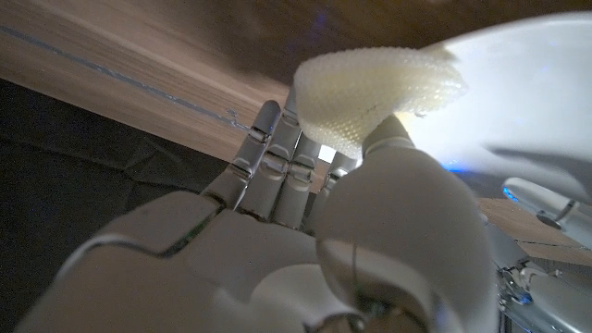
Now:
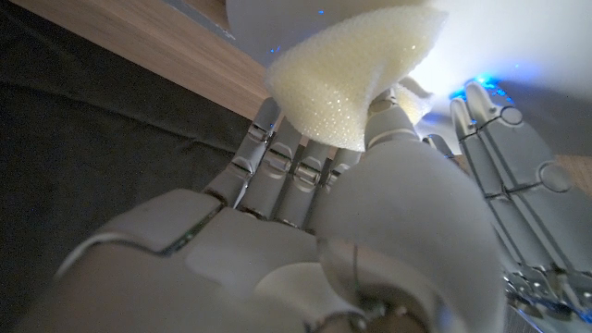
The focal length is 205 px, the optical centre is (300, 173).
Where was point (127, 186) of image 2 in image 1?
hidden
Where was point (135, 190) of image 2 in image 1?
hidden
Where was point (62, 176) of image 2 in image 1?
hidden
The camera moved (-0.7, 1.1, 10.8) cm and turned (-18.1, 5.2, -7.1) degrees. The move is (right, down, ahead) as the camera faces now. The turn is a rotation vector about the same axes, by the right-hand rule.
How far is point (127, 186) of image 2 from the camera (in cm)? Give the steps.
In image 1: hidden, so can't triangulate
Estimated depth ≈ 36.8 cm
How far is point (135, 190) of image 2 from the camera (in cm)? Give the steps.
In image 1: hidden, so can't triangulate
Estimated depth ≈ 37.3 cm
